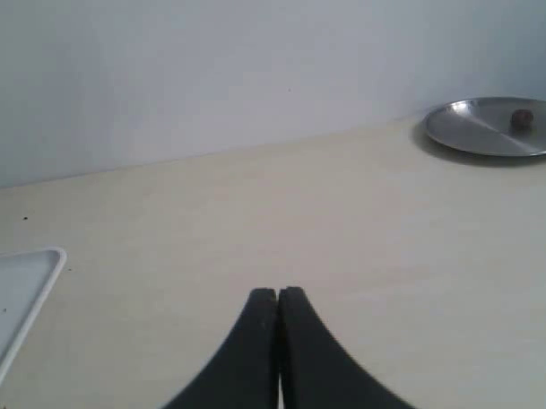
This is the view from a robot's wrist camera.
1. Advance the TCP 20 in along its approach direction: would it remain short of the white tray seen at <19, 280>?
No.
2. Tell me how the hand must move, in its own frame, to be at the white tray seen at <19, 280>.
10.0 in to the left; 6.4 in down; 11.7 in forward.
